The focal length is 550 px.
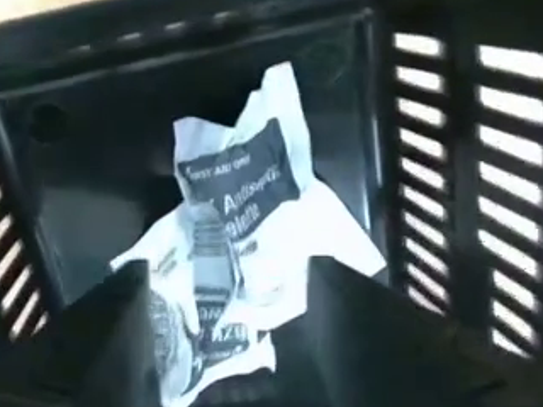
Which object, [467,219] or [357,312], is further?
[467,219]

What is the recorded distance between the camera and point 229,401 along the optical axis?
0.160 metres

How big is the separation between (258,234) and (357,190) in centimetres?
2.9

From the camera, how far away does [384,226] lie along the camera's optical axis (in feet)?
0.477

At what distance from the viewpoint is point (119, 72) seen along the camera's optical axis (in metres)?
0.116

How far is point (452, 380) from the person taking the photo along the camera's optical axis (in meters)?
0.065

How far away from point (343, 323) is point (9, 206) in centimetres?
7.8

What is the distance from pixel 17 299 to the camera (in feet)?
0.389

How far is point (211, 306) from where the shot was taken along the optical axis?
0.132 m

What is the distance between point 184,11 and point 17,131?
6.8 centimetres

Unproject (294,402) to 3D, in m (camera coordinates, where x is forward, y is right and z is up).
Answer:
(0.165, 0.006, -0.058)

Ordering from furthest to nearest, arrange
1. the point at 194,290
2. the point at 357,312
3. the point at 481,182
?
the point at 194,290 → the point at 481,182 → the point at 357,312

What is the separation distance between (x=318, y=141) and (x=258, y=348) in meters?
0.054

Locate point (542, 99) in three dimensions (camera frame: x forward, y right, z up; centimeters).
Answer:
(8.9, 4.0, 1.6)

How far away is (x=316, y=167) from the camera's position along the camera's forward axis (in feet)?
0.445

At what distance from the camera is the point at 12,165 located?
11.9cm

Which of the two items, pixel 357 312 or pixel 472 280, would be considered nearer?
pixel 357 312

